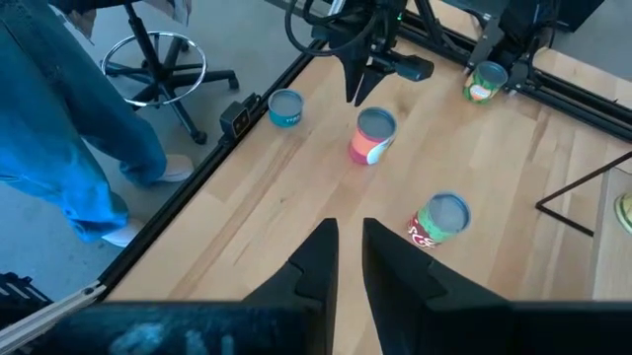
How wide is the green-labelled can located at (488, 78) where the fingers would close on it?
approx. 2.4 inches

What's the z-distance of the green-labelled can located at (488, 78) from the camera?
approx. 24.8 inches

